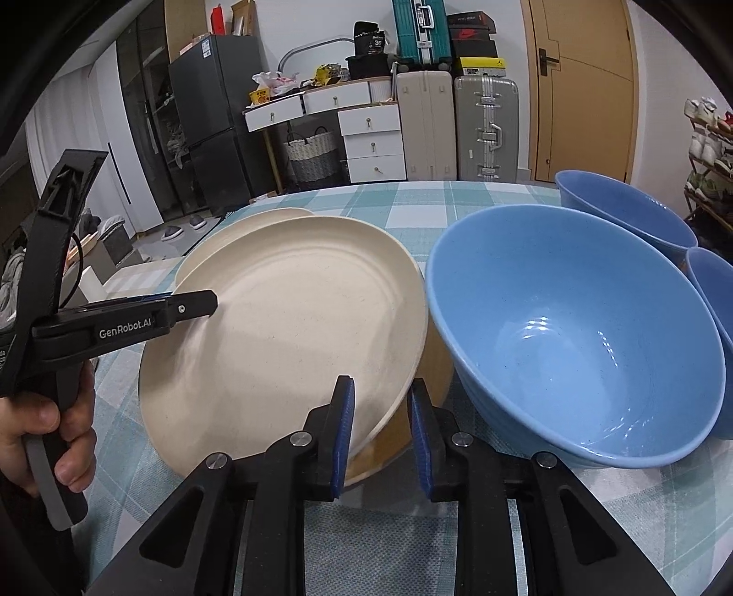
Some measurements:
Estimate how far point x=263, y=151 lies from point x=603, y=273 in the physical scene. Use millimeters.

2062

Looking at this photo, what's the depth of point x=471, y=447 in millimeters?

68

Which one is farther, camera-wise: point x=263, y=151 or point x=397, y=127?

point x=263, y=151

